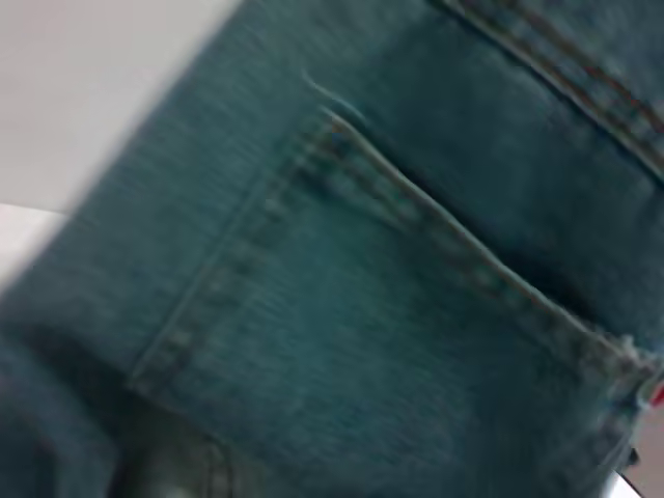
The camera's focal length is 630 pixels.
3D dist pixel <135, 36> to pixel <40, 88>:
5.1cm.
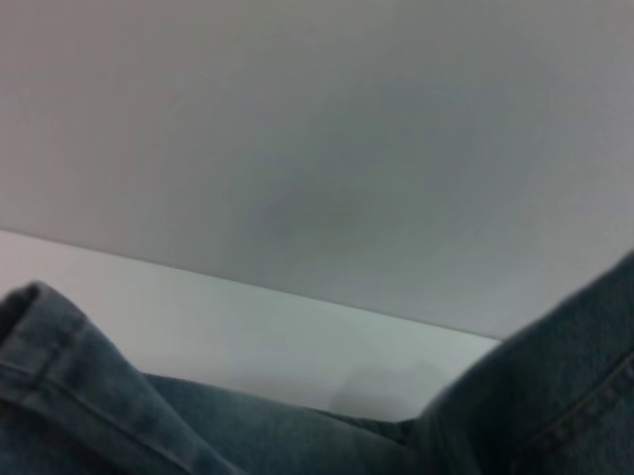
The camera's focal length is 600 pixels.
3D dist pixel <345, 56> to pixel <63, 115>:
14.4cm.
